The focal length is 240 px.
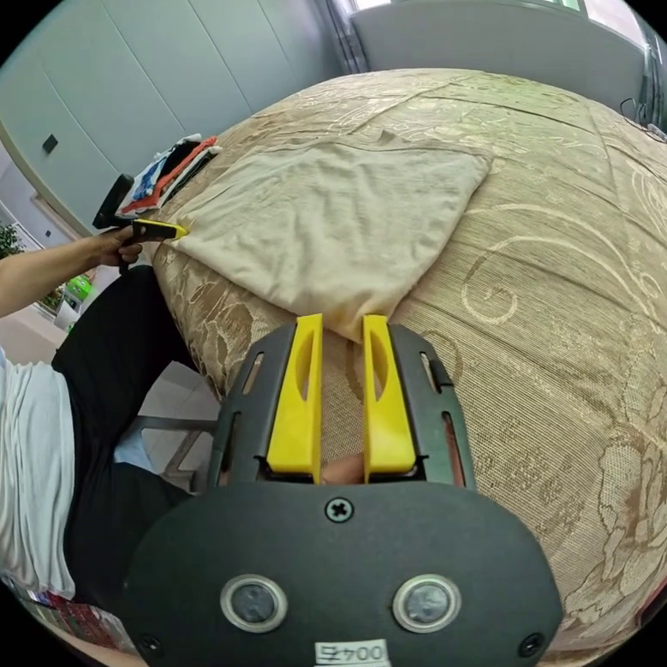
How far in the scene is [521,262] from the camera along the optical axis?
205 mm

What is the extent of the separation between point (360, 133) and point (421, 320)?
53.2cm

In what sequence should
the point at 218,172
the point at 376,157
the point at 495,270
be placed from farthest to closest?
the point at 218,172, the point at 376,157, the point at 495,270

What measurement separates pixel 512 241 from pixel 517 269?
0.144 feet

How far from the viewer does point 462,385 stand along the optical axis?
0.17m

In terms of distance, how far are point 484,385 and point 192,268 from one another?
0.47 meters

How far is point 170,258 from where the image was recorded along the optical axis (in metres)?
0.46

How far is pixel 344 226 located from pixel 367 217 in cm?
3.2

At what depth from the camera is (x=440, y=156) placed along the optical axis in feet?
1.00

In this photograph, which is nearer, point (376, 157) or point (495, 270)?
point (495, 270)

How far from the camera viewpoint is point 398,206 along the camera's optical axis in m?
0.27

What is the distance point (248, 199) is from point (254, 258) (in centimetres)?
20.7

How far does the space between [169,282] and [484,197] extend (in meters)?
0.57

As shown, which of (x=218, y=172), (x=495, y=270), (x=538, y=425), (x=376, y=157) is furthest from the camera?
(x=218, y=172)

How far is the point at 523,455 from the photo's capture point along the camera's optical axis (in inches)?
5.07

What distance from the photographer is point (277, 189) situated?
1.343 feet

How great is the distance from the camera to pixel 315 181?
15.01 inches

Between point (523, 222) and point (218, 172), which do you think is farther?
point (218, 172)

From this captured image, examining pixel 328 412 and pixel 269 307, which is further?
pixel 269 307

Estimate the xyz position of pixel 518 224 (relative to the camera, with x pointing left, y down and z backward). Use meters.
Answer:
(-0.231, -0.136, -0.225)

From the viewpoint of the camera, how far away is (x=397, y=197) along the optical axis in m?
0.28

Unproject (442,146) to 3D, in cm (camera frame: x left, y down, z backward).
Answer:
(-18.8, -32.9, -31.6)

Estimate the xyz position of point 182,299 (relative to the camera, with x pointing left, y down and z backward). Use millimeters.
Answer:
(265, -59, -370)
